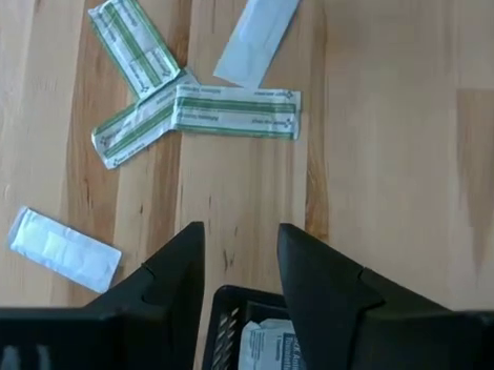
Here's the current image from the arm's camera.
Operator: How far away from the fingertips is the packet at (x=267, y=342)?
Robot: About 13.7 centimeters.
